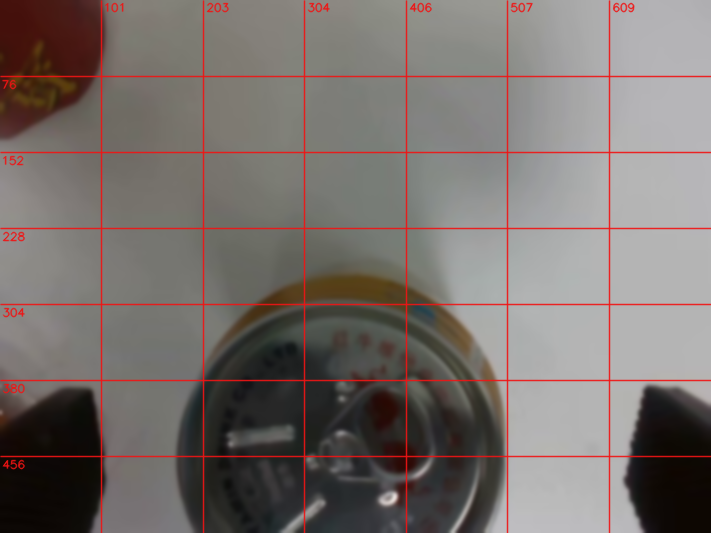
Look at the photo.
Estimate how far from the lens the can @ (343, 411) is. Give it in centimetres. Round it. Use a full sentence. The camera's distance to the can @ (343, 411) comes out to 12 centimetres.
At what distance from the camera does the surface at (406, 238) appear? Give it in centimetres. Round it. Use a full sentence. The z-distance from the camera to the surface at (406, 238) is 19 centimetres.
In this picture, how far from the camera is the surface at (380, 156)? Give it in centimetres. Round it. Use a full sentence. In this image, the depth of the surface at (380, 156) is roughly 19 centimetres.
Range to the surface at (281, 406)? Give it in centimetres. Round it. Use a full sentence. In this image, the depth of the surface at (281, 406) is roughly 12 centimetres.
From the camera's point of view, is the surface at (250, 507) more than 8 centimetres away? Yep
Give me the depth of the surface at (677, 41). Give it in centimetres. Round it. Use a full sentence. Looking through the camera, the surface at (677, 41) is about 19 centimetres away.
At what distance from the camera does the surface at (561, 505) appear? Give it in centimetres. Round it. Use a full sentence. The camera sees the surface at (561, 505) at a depth of 19 centimetres.
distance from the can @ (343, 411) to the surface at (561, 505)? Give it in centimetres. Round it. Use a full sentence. Between the can @ (343, 411) and the surface at (561, 505), the distance is 11 centimetres.
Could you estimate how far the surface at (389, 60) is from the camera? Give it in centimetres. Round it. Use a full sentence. The depth at the surface at (389, 60) is 19 centimetres.
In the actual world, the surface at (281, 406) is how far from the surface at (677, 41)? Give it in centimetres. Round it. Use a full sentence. The distance from the surface at (281, 406) to the surface at (677, 41) is 17 centimetres.
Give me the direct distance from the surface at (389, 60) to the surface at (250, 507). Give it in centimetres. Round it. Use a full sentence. From the surface at (389, 60) to the surface at (250, 507) it is 14 centimetres.
